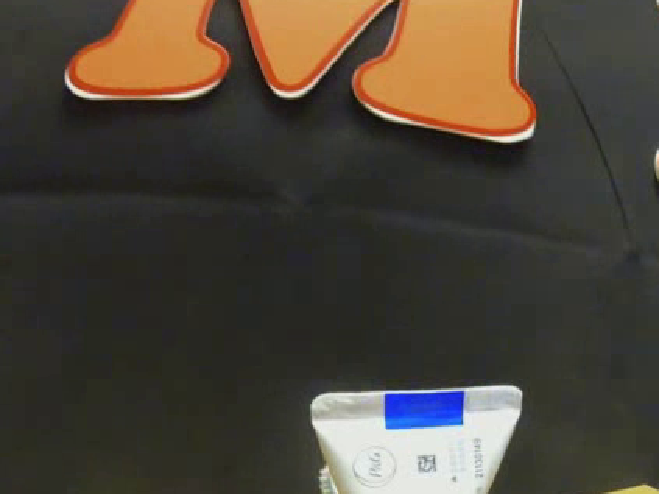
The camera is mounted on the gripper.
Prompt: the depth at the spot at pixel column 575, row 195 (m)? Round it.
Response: 0.45 metres

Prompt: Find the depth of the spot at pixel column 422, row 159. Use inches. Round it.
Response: 16 inches

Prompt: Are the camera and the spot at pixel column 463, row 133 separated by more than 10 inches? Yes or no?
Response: Yes

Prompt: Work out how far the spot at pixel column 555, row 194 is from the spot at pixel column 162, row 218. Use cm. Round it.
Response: 35 centimetres

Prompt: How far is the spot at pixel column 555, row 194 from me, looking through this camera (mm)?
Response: 447 millimetres

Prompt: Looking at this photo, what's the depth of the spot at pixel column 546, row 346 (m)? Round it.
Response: 0.46 metres

